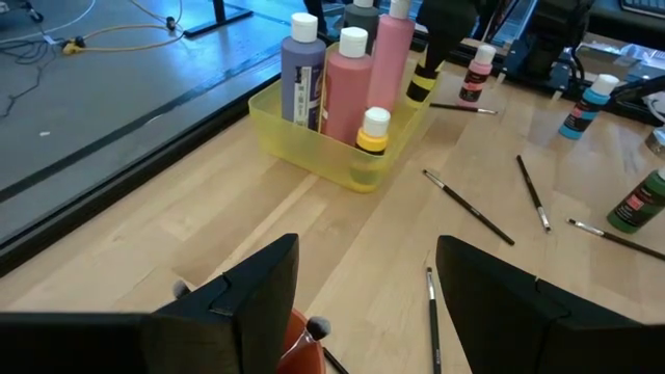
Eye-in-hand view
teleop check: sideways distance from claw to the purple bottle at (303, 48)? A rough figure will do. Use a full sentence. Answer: The horizontal offset in the image from the tool tip to the purple bottle at (303, 48) is 5 centimeters left.
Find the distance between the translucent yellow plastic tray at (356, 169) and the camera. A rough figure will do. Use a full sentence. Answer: The estimated depth of the translucent yellow plastic tray at (356, 169) from the camera is 38 centimeters.
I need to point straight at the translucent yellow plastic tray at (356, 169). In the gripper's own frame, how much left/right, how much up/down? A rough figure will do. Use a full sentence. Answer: To line the gripper up with the translucent yellow plastic tray at (356, 169) in its own frame, it should move 1 centimeter right and 5 centimeters down.
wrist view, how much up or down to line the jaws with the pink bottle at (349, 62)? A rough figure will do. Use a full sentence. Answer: In the wrist view, the vertical jog that puts the tool tip in line with the pink bottle at (349, 62) is 6 centimeters up.
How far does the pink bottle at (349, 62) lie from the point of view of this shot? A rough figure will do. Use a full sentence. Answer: The pink bottle at (349, 62) appears at a camera distance of 34 centimeters.
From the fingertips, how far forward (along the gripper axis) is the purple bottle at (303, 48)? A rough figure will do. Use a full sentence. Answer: The gripper's remaining advance to be level with the purple bottle at (303, 48) is 29 centimeters.
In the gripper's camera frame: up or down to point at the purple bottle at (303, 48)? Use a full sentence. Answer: Aiming the end effector at the purple bottle at (303, 48) requires, in the camera image, a move up.
